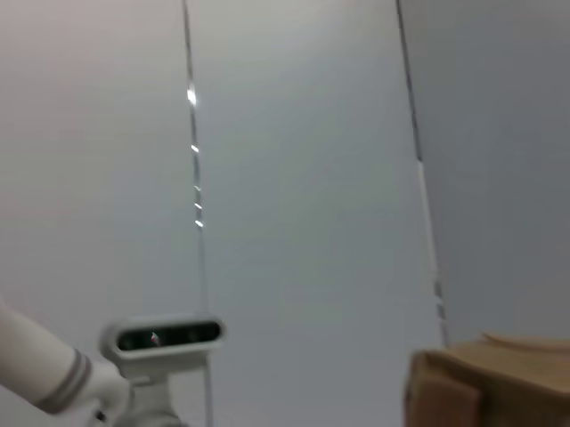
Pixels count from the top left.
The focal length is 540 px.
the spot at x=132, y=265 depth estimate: 0.856 metres
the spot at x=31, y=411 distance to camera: 0.774 metres
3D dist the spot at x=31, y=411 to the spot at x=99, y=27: 0.605 metres
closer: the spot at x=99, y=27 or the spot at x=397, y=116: The spot at x=99, y=27
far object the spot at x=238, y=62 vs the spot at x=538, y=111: The spot at x=238, y=62
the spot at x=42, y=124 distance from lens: 0.857 metres
